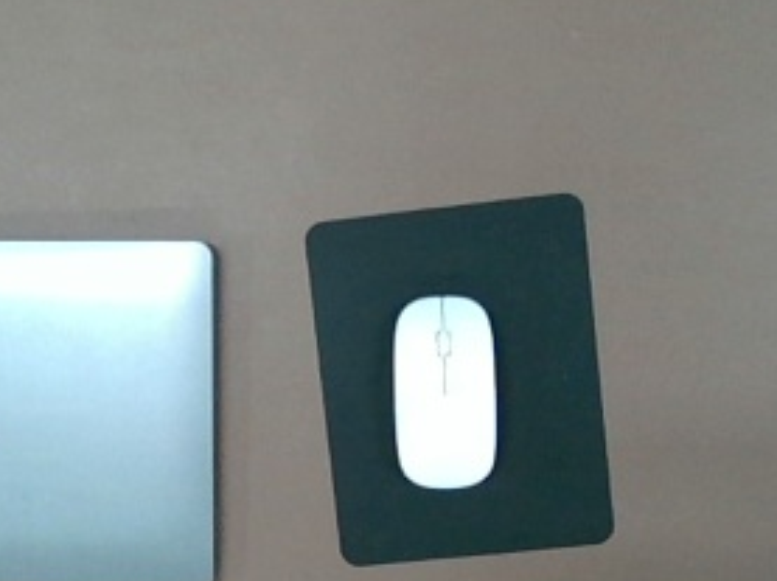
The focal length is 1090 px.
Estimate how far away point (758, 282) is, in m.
0.634
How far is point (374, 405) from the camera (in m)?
0.657
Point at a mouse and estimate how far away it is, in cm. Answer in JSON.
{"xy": [444, 371], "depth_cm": 63.3}
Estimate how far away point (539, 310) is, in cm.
64.4
